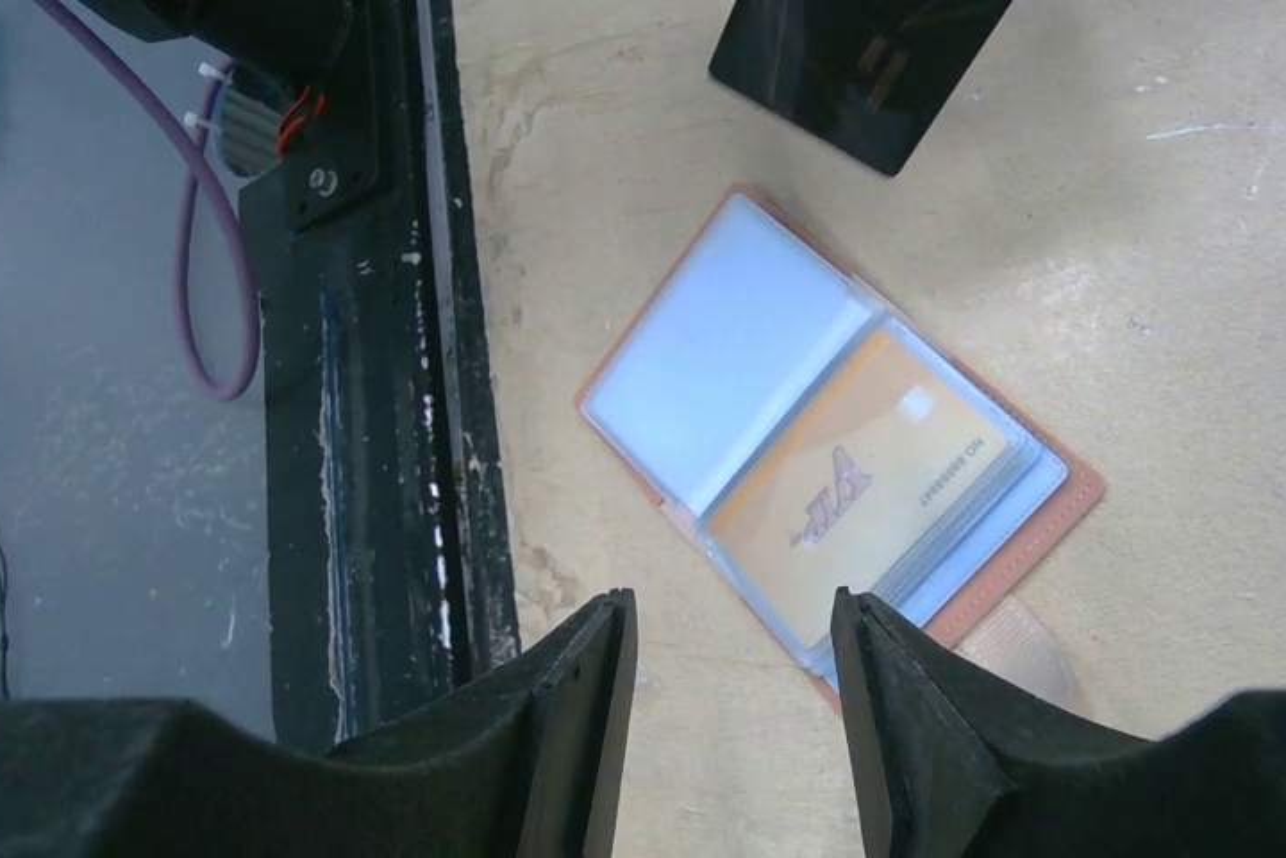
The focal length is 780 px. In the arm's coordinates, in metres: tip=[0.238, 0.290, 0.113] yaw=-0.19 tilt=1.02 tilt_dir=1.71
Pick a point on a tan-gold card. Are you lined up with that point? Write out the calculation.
Tan-gold card: pixel (881, 451)
Spot straight below the gripper: (887, 616)
Offset right in the image ≈ 0.004 m
Offset up in the image ≈ 0.048 m
Image right, in the arm's axes = (cos(yaw), sin(yaw)) = (cos(-0.19), sin(-0.19)) = (0.982, -0.189)
Image up, in the arm's axes = (-sin(yaw), cos(yaw)) = (0.189, 0.982)
Move = offset right × image right + offset up × image up = 0.004 × (0.982, -0.189) + 0.048 × (0.189, 0.982) = (0.013, 0.046) m
New position = tip + move = (0.238, 0.290) + (0.013, 0.046) = (0.251, 0.336) m
Length of the move = √(0.013² + 0.046²) = 0.048 m
Lined up (within 0.02 m)? 0.048 ≥ 0.02, so no
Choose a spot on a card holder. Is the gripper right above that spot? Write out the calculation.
Card holder: pixel (829, 454)
Spot straight below the gripper: (887, 616)
Offset right in the image ≈ -0.012 m
Offset up in the image ≈ 0.049 m
Image right, in the arm's axes = (cos(yaw), sin(yaw)) = (cos(-0.19), sin(-0.19)) = (0.982, -0.189)
Image up, in the arm's axes = (-sin(yaw), cos(yaw)) = (0.189, 0.982)
Move = offset right × image right + offset up × image up = -0.012 × (0.982, -0.189) + 0.049 × (0.189, 0.982) = (-0.003, 0.050) m
New position = tip + move = (0.238, 0.290) + (-0.003, 0.050) = (0.235, 0.340) m
Length of the move = √((-0.003)² + 0.050²) = 0.050 m
Lined up (within 0.02 m)? 0.050 ≥ 0.02, so no
